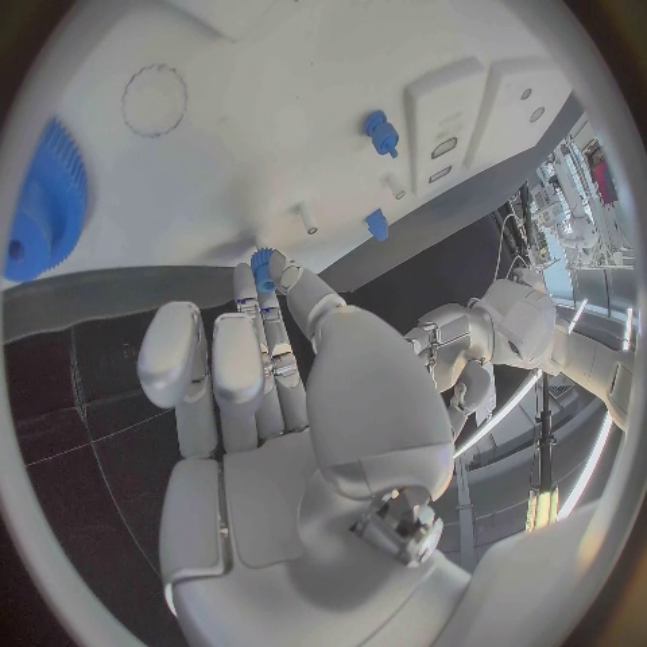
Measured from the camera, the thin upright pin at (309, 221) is 12 cm away.
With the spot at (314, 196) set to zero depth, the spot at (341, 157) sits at -3 cm.
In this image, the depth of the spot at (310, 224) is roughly 12 cm.
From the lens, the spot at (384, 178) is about 13 cm away.
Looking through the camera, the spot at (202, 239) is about 11 cm away.
